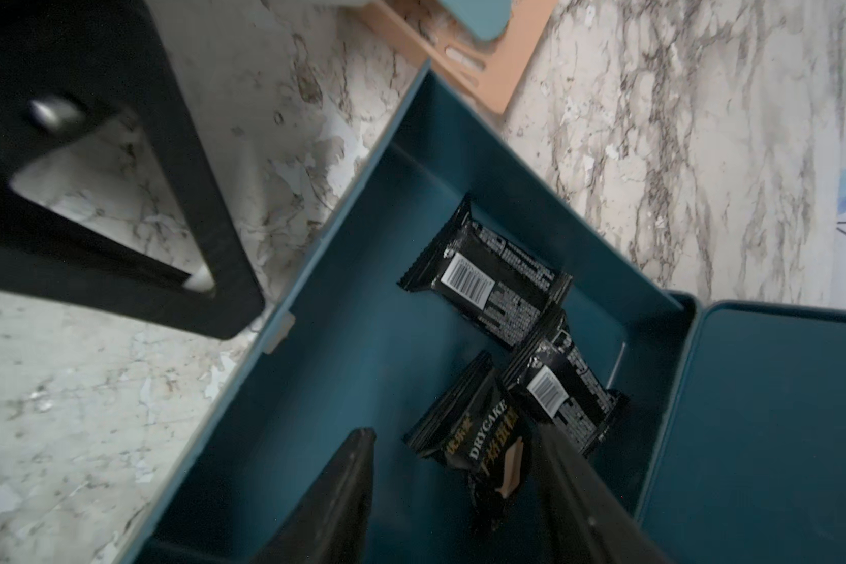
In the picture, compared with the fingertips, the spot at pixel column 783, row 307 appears higher.
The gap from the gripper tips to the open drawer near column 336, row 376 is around 0.08 m.
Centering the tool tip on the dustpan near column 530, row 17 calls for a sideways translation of 0.04 m to the right.
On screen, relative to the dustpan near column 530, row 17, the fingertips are lower.
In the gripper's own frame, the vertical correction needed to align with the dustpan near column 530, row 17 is 0.11 m up.
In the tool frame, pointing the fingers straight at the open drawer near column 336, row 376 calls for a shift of 0.05 m to the left and 0.03 m down.
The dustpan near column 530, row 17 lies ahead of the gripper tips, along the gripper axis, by 0.15 m.
